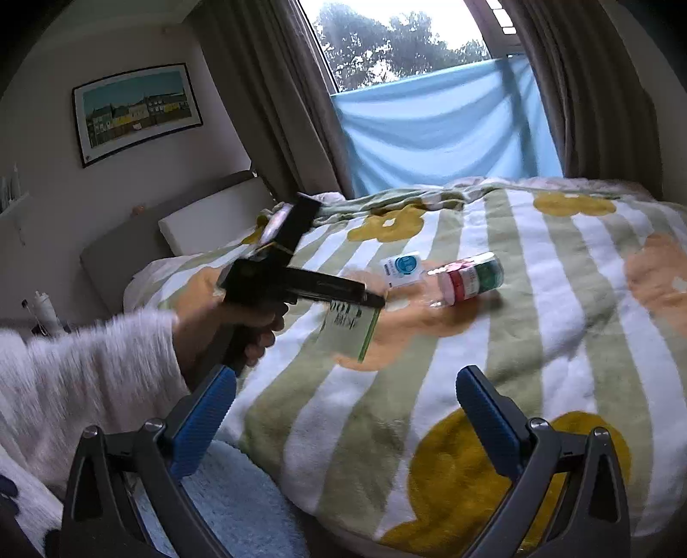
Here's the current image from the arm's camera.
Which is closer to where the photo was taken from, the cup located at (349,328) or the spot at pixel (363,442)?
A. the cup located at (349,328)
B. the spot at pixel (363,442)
B

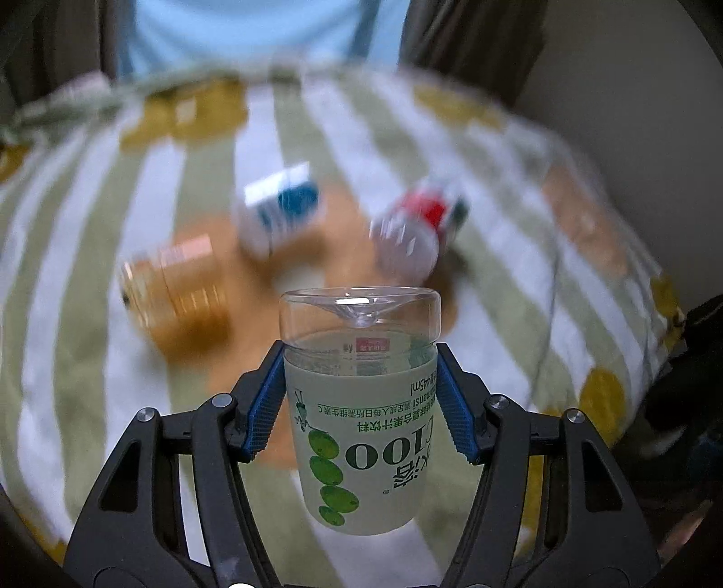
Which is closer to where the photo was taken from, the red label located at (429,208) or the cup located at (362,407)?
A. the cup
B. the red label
A

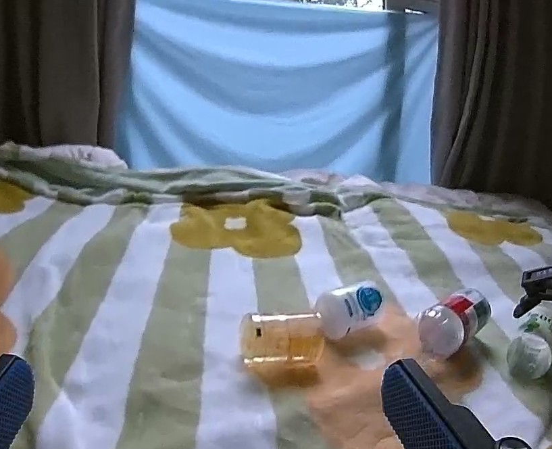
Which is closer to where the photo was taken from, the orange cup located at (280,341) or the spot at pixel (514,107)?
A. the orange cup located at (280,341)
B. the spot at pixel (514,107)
A

